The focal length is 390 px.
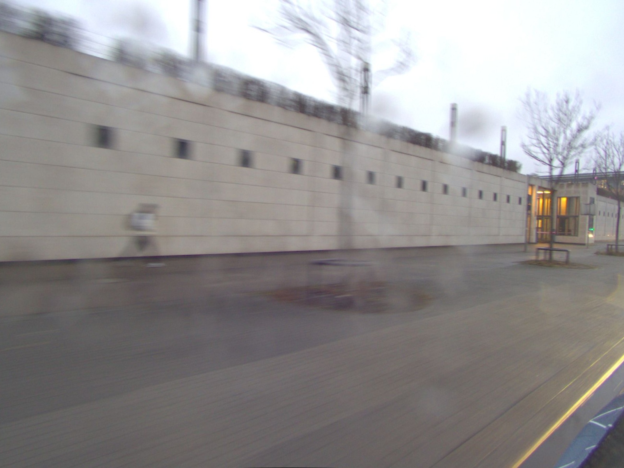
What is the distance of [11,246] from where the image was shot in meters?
9.20

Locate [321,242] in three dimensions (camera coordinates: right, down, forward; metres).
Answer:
(0.36, 0.34, 16.53)

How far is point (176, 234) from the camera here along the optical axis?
12.2 metres

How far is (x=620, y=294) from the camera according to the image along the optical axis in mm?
9350

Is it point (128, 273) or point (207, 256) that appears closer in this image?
point (128, 273)

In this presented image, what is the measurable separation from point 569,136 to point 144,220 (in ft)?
51.4

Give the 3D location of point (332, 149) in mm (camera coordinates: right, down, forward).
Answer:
(897, -3544, 16920)

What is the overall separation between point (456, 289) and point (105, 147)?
388 inches

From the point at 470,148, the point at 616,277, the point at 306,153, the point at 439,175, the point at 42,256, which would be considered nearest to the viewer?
the point at 42,256

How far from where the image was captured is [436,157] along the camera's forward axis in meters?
22.7

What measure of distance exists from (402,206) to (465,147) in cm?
869

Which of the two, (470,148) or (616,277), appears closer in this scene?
(616,277)

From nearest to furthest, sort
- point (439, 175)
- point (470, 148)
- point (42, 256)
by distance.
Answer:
point (42, 256), point (439, 175), point (470, 148)

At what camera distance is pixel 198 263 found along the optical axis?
10.9 meters

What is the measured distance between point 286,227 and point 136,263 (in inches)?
242

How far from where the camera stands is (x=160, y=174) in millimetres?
11701

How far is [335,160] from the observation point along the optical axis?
17.0m

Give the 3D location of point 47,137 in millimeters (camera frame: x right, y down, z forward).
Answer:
(-6842, -2395, 9617)

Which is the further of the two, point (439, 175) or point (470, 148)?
point (470, 148)

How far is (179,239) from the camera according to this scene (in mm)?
12220

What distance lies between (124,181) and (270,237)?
5.62 meters

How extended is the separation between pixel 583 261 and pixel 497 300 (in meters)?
12.8

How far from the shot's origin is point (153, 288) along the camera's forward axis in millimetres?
7231
